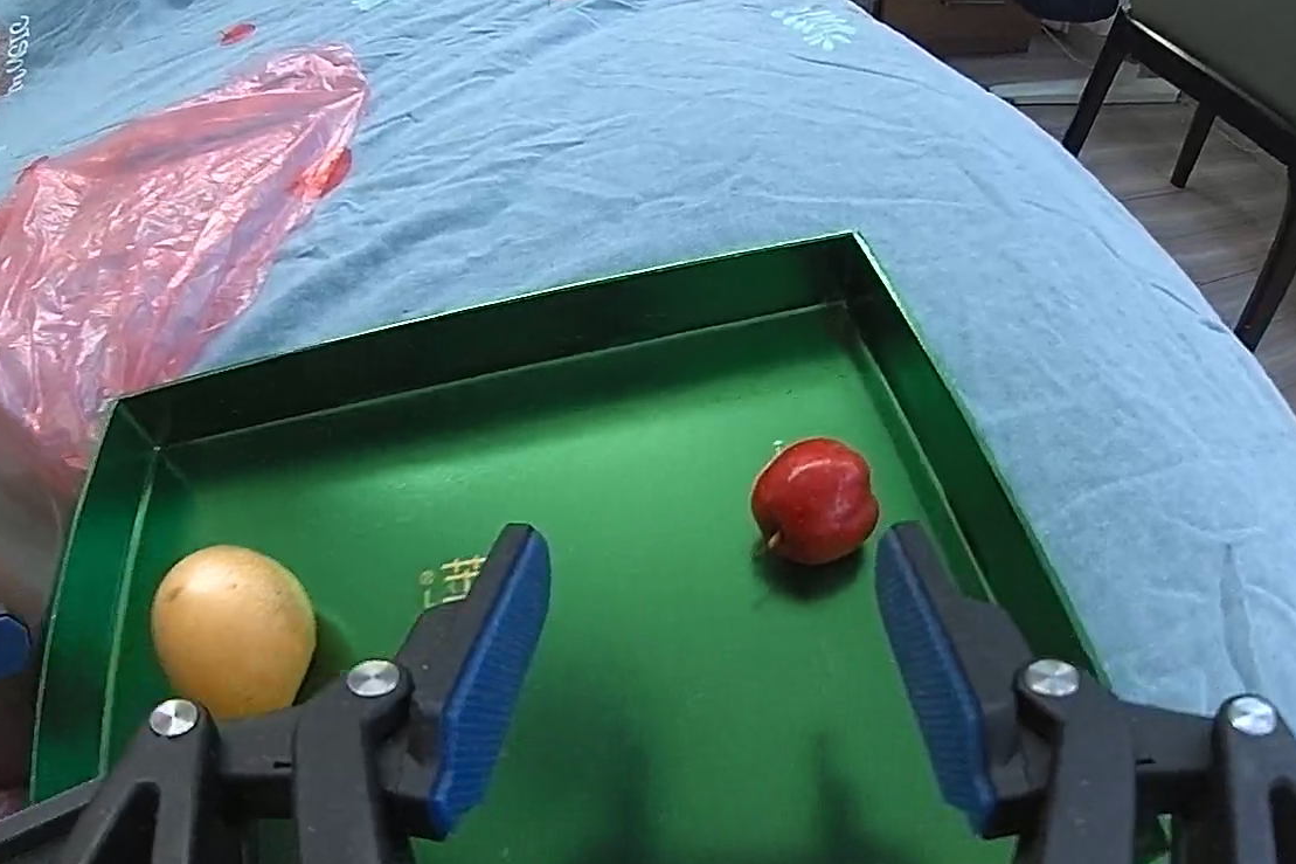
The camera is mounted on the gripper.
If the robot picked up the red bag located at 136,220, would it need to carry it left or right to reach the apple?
right
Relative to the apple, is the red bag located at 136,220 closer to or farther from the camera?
farther
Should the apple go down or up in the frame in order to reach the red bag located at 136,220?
up
